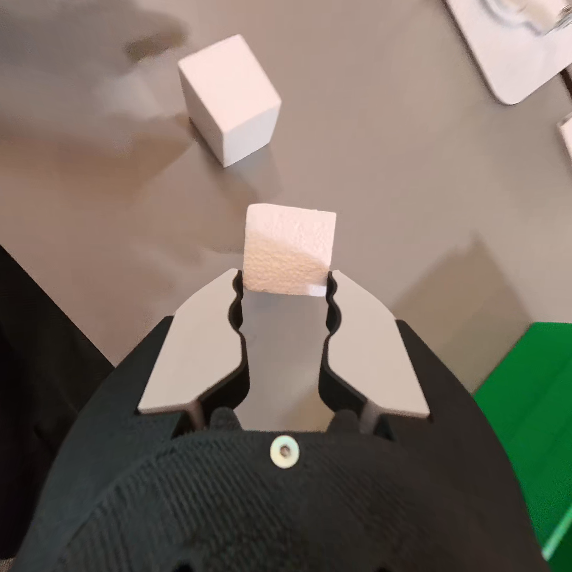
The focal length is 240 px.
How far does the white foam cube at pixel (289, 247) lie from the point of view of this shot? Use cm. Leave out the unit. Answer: 13.2
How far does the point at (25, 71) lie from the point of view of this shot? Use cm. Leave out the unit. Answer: 16.9
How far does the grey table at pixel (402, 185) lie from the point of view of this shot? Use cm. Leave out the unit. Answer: 24.3
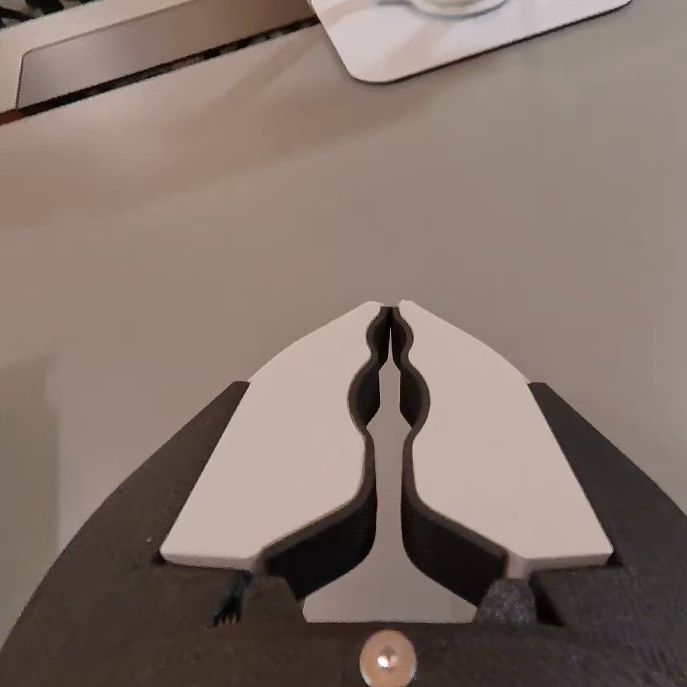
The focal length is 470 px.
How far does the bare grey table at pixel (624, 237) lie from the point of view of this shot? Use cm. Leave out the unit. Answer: 22.3
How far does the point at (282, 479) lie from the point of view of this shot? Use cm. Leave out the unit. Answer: 7.7
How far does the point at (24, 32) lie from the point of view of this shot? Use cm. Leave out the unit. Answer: 48.7
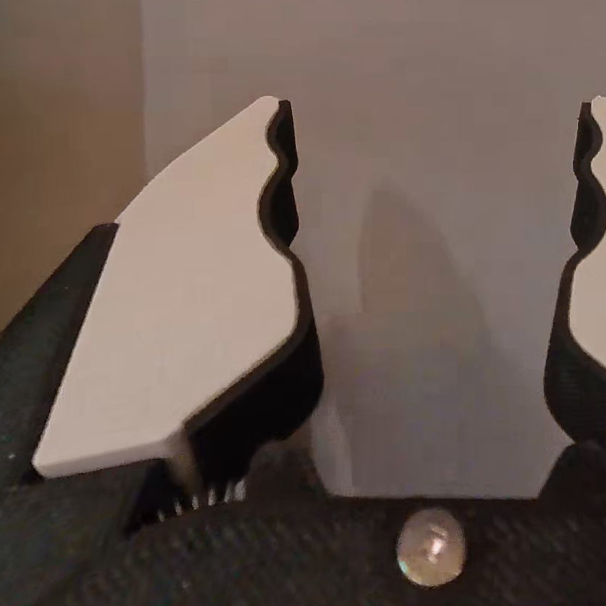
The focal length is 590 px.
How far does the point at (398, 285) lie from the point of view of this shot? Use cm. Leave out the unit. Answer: 17.5
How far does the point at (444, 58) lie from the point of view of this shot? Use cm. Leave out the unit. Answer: 18.3
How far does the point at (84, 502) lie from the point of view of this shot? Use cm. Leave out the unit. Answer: 7.0
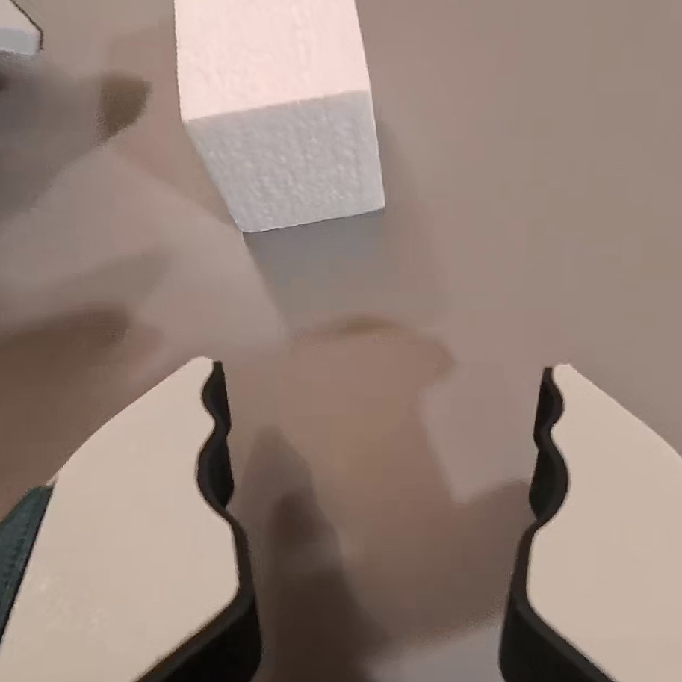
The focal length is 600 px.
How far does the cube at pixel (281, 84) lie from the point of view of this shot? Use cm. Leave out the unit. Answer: 15.6
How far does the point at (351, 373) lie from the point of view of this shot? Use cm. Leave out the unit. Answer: 17.5
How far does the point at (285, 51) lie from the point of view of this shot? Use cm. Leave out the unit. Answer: 16.0
